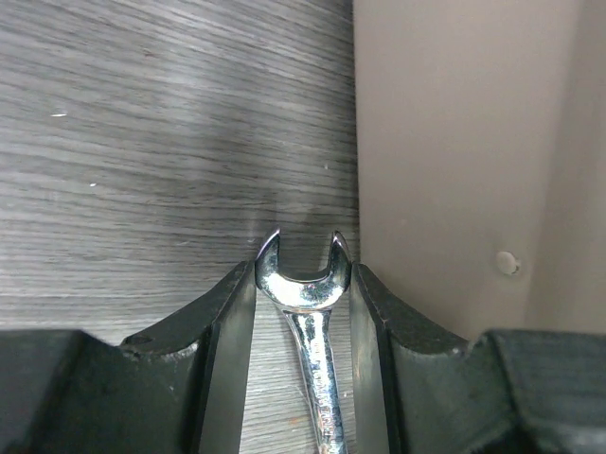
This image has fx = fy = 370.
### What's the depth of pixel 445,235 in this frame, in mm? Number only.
100

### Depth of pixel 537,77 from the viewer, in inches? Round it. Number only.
3

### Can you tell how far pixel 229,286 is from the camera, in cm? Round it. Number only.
11

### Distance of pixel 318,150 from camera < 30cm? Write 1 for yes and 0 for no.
1

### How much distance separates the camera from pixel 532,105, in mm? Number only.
71

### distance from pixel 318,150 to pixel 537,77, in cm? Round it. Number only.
9

